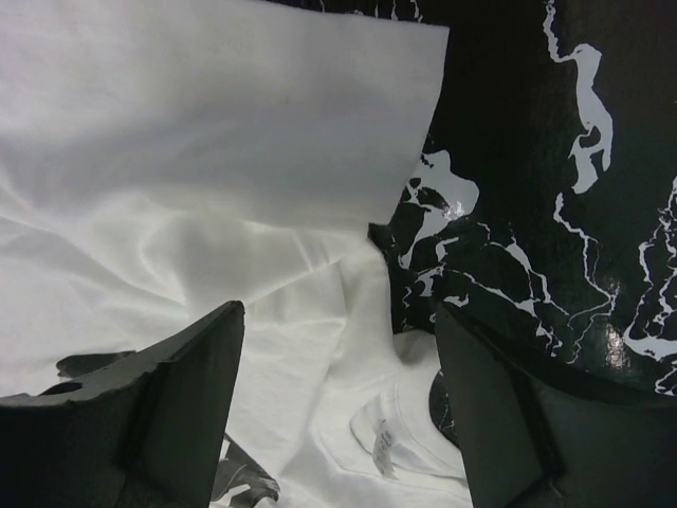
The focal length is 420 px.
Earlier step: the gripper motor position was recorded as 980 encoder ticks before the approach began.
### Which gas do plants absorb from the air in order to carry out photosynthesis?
Plants absorb carbon dioxide from the air for photosynthesis.

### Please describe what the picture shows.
Two dark gripper fingers are positioned above a white garment spread over a black surface with pale, marble-like veins.

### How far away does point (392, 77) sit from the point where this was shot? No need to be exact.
134 millimetres

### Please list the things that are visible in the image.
White shirt, black marble-patterned surface, dark gripper fingers

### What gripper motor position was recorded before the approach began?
980 encoder ticks

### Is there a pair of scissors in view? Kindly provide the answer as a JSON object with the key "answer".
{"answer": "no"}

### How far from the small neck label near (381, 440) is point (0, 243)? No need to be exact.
233 millimetres

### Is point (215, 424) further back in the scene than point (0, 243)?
No

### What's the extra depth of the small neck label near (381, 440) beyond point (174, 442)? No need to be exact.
174 millimetres

